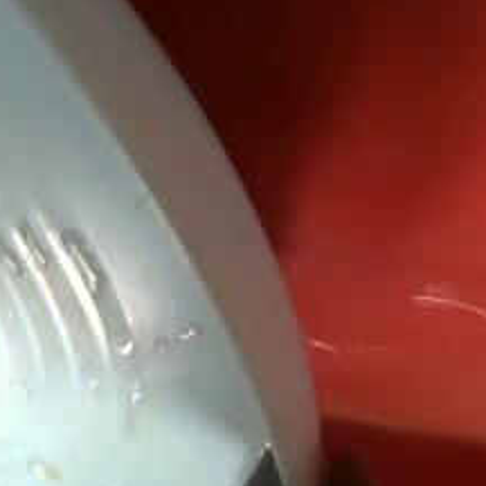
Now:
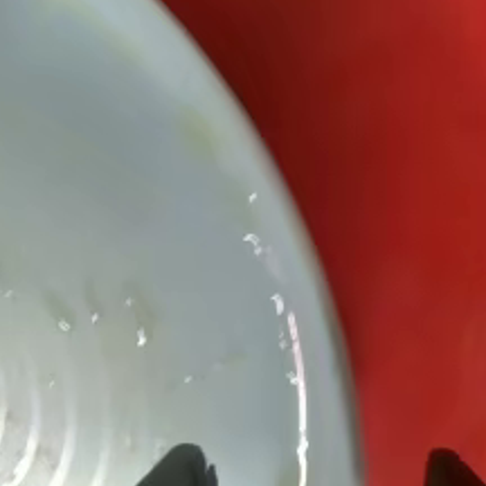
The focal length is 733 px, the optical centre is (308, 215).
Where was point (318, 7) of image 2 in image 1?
out of view
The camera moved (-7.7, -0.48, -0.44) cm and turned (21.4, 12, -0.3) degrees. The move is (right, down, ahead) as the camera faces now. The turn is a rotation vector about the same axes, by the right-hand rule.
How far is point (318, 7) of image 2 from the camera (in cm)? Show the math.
In image 1: out of view, so can't triangulate
Depth ~ 10.8 cm
